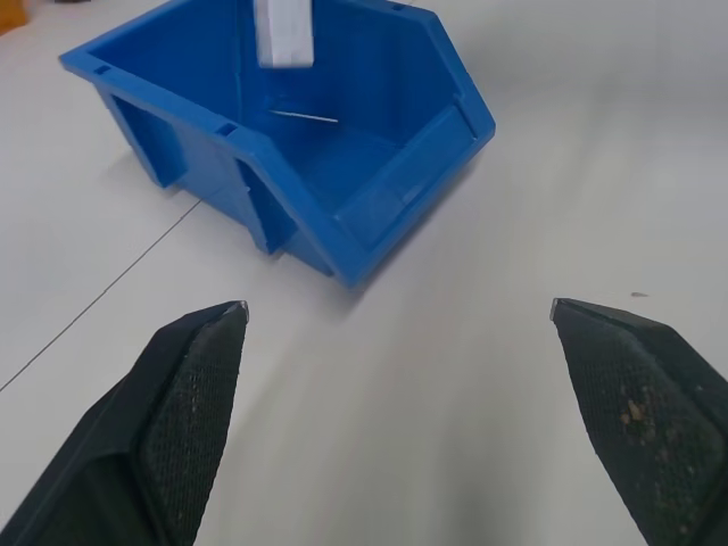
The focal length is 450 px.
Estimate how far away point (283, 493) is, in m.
0.166
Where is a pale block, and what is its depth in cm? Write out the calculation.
Pixel: (281, 31)
Edge pixels: (256, 34), (312, 34)
Size in the image = 312 - 256 = 56 px
Actual size ≈ 2.3 cm
Distance from the camera = focal length · actual size / size in the image = 450 · 2.3 / 56 = 18.5 cm
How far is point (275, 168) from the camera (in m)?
0.173
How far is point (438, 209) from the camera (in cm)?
24.1
